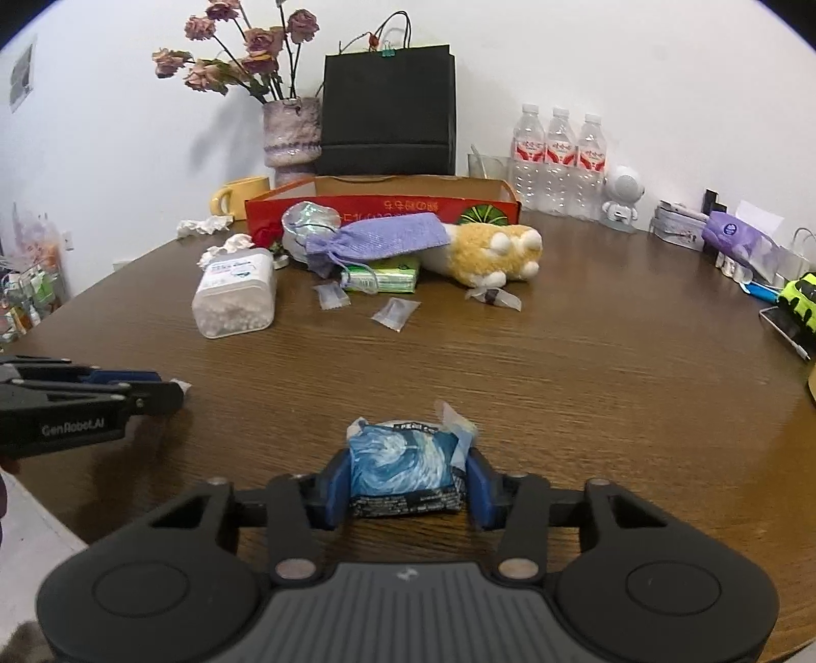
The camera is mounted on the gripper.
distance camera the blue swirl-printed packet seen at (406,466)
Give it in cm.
It's roughly 12.6 cm from the lens.

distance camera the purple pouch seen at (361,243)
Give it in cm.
It's roughly 33.4 cm from the lens.

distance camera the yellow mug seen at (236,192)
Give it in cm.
It's roughly 63.3 cm from the lens.

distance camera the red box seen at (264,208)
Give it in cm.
It's roughly 41.6 cm from the lens.

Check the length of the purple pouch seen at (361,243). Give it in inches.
It's 5.2 in long.

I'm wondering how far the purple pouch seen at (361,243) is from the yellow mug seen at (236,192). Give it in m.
Best guess: 0.478 m.

